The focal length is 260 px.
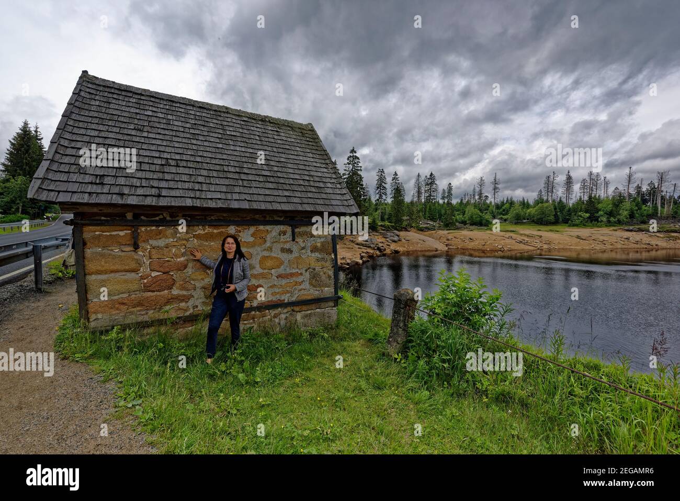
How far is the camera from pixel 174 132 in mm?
6176

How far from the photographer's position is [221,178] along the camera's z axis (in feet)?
19.1

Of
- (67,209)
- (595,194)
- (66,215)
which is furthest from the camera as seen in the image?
(595,194)

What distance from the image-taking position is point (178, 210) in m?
5.09

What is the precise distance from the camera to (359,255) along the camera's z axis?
2942cm

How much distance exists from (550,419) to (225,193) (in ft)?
22.6

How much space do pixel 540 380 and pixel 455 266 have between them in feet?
77.5

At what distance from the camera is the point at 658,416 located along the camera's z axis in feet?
12.5

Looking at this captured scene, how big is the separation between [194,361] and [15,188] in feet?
135

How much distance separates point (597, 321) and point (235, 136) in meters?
16.3

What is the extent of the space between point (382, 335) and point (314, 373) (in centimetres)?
230

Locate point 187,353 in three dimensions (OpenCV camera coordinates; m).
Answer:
(-2.78, 1.86, 4.75)

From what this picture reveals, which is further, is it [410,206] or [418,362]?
[410,206]

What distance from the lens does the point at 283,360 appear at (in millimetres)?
4957

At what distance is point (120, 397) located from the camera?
3244 mm

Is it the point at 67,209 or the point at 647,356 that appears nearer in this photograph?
the point at 67,209

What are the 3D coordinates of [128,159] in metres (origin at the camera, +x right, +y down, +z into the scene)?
(-4.18, -1.80, 5.17)

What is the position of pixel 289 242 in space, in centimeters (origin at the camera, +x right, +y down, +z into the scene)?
(-123, -20, 632)

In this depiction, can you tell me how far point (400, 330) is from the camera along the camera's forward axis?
554cm

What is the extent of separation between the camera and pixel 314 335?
6.40 meters

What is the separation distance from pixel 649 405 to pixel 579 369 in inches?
93.8

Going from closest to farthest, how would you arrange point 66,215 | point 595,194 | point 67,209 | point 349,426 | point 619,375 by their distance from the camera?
point 349,426
point 67,209
point 619,375
point 66,215
point 595,194

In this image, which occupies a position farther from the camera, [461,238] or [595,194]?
[595,194]
